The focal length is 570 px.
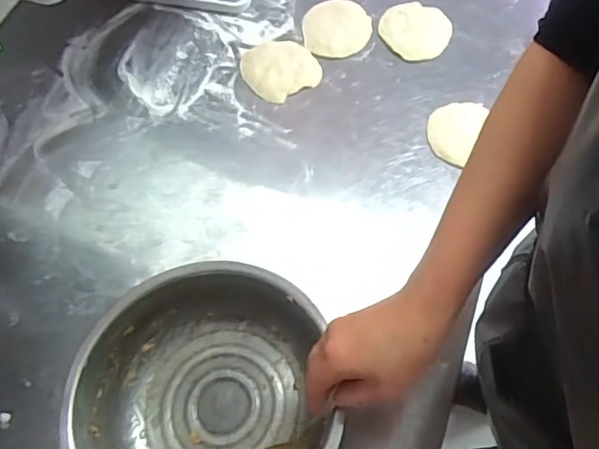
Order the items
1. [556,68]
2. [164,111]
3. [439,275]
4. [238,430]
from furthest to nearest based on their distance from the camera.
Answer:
[164,111] > [238,430] > [439,275] > [556,68]

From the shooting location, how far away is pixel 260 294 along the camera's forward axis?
1.862 feet

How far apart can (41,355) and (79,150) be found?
0.798 feet

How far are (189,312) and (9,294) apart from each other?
0.21 m

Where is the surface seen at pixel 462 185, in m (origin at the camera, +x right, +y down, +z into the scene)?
(0.125, -0.030, 0.424)

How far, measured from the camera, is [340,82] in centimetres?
73.3

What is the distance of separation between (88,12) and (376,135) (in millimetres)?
426

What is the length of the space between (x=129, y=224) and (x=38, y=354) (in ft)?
0.52

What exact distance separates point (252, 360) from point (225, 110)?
316mm

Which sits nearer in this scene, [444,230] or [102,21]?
[444,230]

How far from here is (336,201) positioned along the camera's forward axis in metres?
0.67

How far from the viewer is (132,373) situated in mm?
586

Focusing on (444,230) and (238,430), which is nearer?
(444,230)

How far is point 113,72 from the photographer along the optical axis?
2.487 ft

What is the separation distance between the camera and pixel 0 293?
646 mm

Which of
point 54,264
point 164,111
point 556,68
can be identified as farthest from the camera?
point 164,111

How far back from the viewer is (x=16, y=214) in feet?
2.22

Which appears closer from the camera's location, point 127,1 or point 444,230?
point 444,230

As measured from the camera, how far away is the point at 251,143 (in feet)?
2.31

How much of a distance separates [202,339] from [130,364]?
0.07 meters

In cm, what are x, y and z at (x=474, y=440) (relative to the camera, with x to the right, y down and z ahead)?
(39.6, 48.5, 127.8)

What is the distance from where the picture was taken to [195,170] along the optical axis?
0.69m

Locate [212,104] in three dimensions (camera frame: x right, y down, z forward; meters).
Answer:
(-0.109, -0.154, 0.731)
